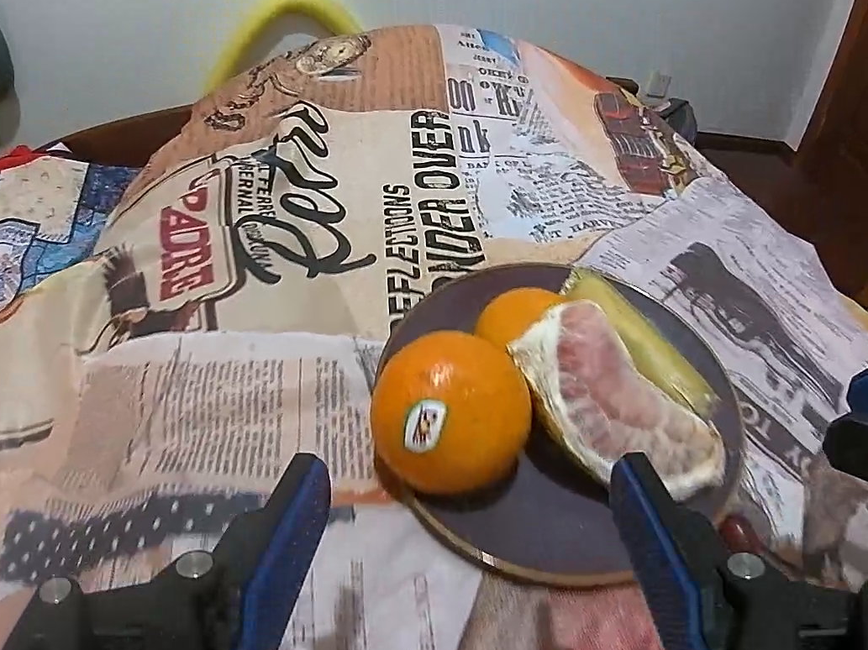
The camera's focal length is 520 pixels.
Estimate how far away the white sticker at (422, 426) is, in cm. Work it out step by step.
Physical span ≈ 2.1 cm
Opposite edges: (415, 452), (431, 399)
Span in pixels = √((431 − 415)² + (452 − 399)²) = 55 px
Depth = focal length × physical span ÷ span in pixels = 520 × 2.1 ÷ 55 = 19.9 cm
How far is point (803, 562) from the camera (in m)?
0.206
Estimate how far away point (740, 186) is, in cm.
176.3
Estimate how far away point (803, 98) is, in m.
1.829
